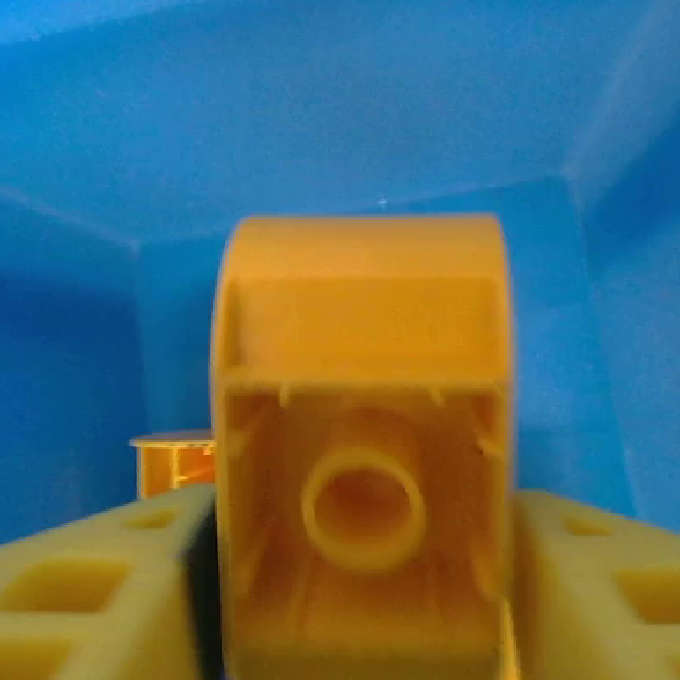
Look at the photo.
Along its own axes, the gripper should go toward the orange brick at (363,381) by 0 inches left and 1 inch up.
